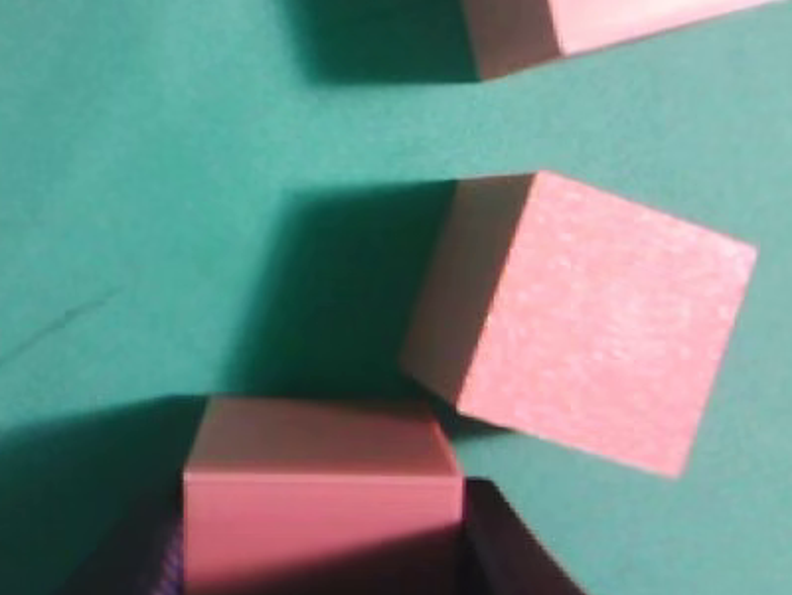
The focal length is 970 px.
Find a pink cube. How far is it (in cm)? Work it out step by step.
Pixel: (575, 315)
Edges: (431, 267), (717, 365)
Span in the image = sqrt((717 - 431)^2 + (365 - 267)^2) = 302 px
True span ≈ 3.9 cm
Depth = focal length * true span / span in the image = 970 * 3.9 / 302 = 12.5 cm
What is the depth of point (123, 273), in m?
0.136
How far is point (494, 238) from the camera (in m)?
0.120
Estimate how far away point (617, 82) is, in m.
0.146
